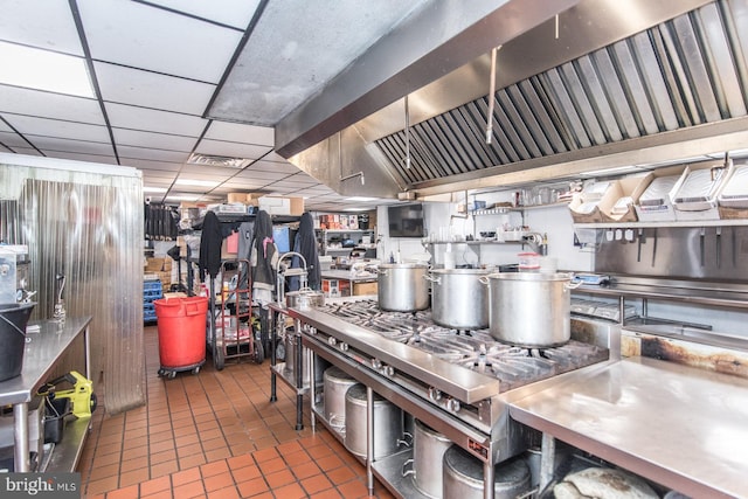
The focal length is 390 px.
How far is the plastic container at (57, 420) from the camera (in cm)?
249.6
